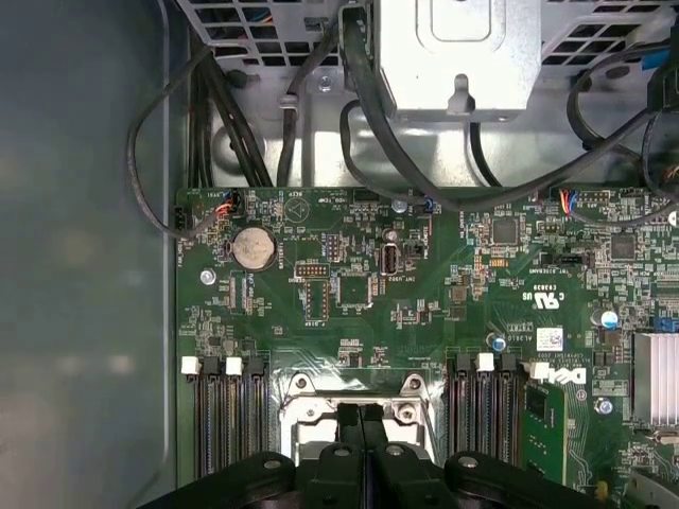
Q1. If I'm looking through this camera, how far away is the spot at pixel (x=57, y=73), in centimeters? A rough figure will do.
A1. 12 cm

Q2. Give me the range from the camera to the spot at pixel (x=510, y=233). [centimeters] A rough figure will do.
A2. 21 cm

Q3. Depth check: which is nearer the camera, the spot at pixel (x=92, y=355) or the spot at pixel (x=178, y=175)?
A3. the spot at pixel (x=92, y=355)

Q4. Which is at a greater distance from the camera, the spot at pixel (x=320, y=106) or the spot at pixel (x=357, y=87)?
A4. the spot at pixel (x=320, y=106)

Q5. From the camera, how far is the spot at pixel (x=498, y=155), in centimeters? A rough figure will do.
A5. 22 cm

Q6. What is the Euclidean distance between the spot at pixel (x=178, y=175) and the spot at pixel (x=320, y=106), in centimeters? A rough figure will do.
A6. 8 cm

